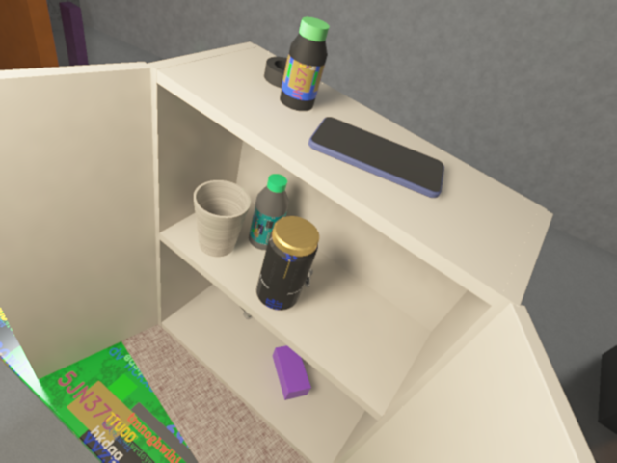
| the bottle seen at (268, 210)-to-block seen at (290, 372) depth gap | 17.5 cm |
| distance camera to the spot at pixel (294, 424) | 75.8 cm |
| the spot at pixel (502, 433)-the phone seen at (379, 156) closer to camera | The spot at pixel (502, 433) |
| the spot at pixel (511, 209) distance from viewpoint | 43.8 cm |
